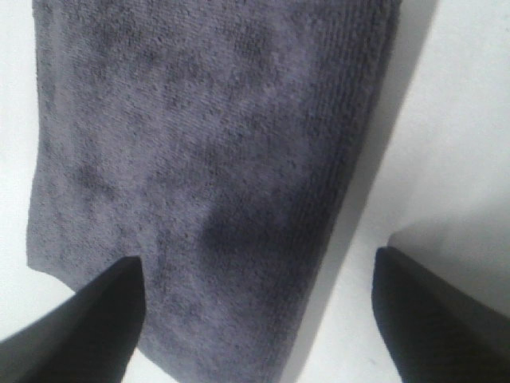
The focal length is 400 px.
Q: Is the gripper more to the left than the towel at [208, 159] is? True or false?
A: False
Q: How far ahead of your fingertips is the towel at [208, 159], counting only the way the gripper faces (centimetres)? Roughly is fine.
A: Approximately 3 cm
